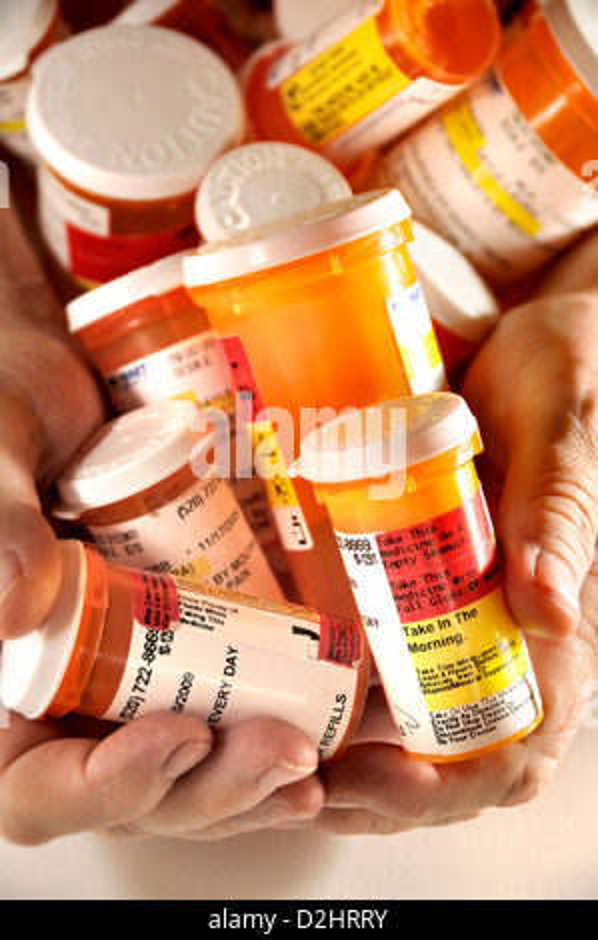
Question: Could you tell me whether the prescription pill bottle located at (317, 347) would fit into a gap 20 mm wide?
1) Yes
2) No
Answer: 2) No

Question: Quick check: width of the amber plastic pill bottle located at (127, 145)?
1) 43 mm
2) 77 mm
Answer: 1) 43 mm

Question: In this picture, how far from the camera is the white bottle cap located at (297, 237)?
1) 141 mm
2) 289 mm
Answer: 2) 289 mm

